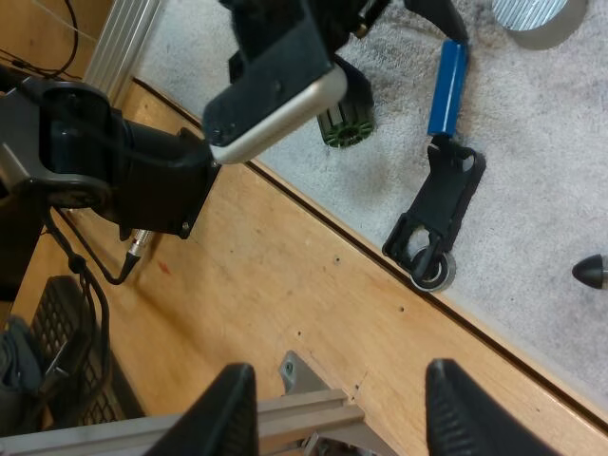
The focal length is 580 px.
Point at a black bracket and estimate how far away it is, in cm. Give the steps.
Pixel: (438, 209)
Edge pixels: (411, 275), (469, 148)
Apparent size = √((469 - 411)² + (275 - 148)²) = 140 px
Actual size ≈ 9.3 cm
Distance = focal length · actual size / apparent size = 580 · 9.3 / 140 = 38.5 cm
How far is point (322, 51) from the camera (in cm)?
25.7
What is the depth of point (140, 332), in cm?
60.8
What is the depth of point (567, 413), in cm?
33.3
